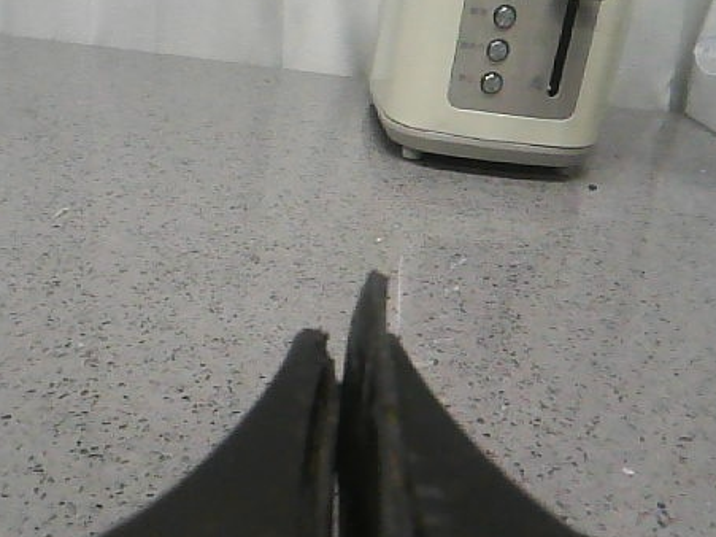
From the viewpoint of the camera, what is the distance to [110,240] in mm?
360

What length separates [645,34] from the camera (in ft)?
2.409

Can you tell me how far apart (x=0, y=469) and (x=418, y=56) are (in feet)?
1.160

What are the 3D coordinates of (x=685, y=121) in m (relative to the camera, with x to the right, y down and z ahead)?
(0.314, -0.141, 0.745)

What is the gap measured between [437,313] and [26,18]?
0.572 meters

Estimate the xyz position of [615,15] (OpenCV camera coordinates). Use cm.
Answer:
(15.8, -15.5, 47.1)

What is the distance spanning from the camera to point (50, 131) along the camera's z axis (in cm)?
49.3

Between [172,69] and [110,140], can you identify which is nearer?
[110,140]

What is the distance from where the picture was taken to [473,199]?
47.1cm

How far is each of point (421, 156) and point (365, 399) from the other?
17.20 inches

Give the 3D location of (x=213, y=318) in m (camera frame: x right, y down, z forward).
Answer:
(-0.057, 0.020, 0.310)

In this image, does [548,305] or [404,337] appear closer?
[404,337]

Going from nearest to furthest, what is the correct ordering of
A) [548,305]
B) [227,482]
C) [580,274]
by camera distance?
[227,482]
[548,305]
[580,274]

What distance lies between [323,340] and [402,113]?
0.406 meters

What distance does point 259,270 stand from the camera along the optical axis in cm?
35.1

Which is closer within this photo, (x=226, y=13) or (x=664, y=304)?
(x=664, y=304)

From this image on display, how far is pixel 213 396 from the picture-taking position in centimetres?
26.5

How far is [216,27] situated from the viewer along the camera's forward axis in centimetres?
72.6

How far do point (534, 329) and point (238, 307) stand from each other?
4.90 inches

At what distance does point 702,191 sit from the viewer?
21.34 inches

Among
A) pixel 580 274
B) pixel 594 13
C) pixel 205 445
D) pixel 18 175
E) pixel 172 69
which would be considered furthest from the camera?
pixel 172 69

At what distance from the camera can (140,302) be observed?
314 mm

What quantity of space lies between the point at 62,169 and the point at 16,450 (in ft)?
0.793
